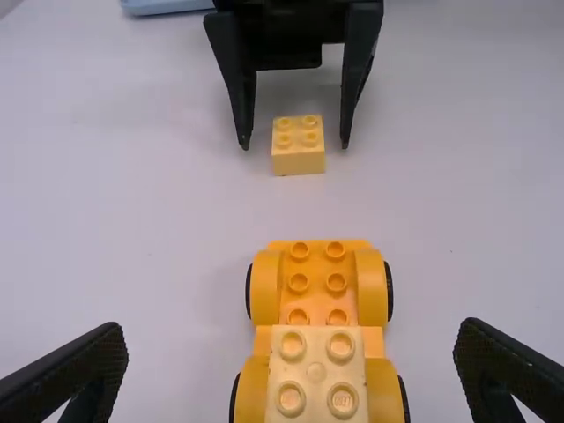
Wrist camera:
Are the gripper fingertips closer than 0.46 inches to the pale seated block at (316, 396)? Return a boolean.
false
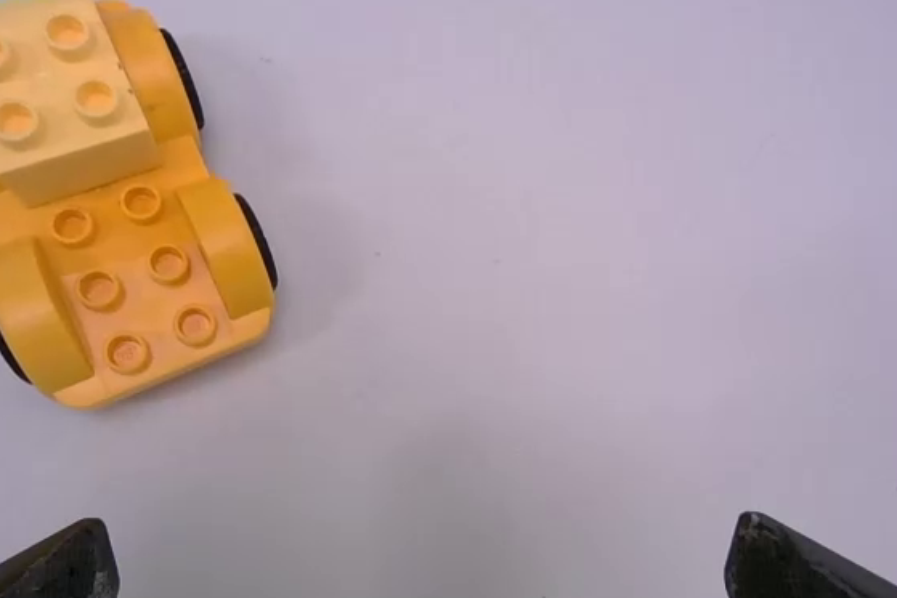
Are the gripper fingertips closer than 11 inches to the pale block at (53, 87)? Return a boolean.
true
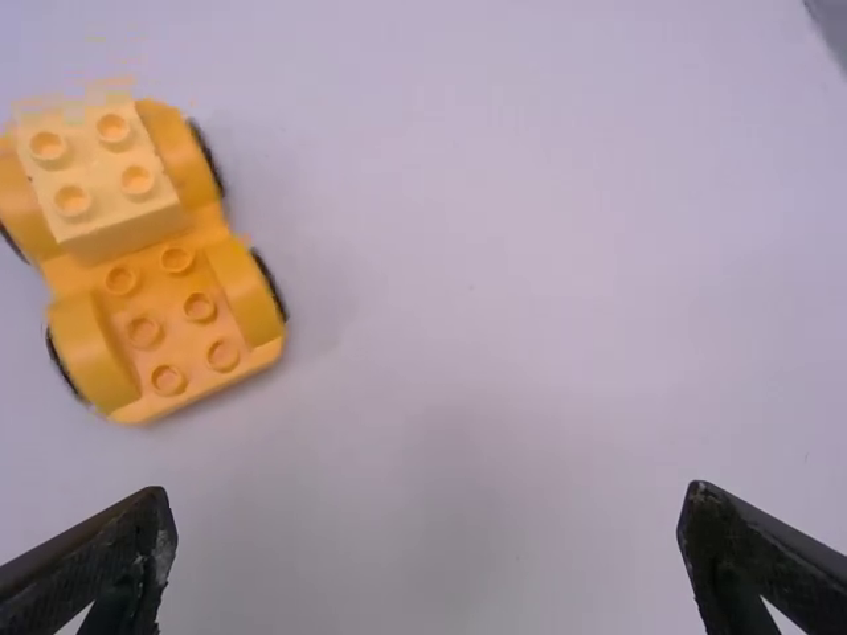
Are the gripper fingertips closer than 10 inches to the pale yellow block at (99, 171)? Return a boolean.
true
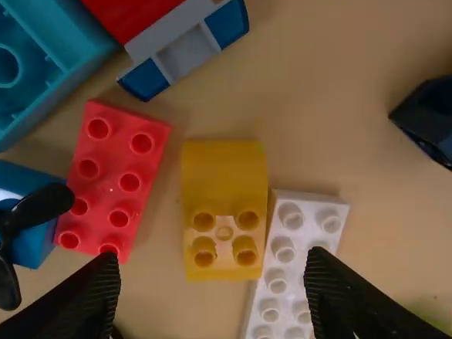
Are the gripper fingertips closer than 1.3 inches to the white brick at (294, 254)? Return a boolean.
false
